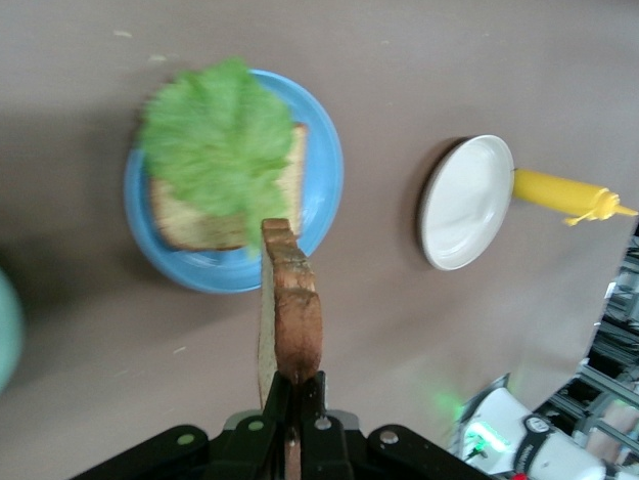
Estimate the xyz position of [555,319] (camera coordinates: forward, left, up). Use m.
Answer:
(1.022, -0.618, -0.209)

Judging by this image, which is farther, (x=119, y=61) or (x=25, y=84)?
(x=119, y=61)

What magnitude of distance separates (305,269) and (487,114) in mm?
484

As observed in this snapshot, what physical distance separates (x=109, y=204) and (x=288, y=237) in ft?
0.610

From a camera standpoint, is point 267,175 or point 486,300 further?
point 486,300

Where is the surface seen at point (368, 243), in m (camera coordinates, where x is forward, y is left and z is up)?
(0.504, -0.062, -0.004)

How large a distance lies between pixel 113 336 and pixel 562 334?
116.0 centimetres

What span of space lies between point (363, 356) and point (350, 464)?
503 mm

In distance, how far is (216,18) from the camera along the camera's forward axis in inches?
12.44

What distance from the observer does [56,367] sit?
0.331 m

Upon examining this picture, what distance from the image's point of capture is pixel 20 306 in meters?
0.300

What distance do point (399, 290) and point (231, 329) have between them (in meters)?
0.258

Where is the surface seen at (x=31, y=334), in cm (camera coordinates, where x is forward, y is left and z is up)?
(31.0, 22.6, -7.4)

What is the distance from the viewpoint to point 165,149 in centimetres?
29.8

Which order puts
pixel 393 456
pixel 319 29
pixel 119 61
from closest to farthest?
pixel 393 456 → pixel 119 61 → pixel 319 29

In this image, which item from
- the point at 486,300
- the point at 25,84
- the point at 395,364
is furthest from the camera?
the point at 486,300

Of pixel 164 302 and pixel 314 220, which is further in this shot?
pixel 314 220

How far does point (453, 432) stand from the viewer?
87.6 cm

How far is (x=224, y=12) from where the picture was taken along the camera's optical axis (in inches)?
12.52

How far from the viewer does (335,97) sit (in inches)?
15.89

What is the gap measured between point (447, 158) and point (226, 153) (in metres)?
0.316

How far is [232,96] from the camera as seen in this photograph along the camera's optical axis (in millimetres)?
307

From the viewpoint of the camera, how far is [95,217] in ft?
1.026
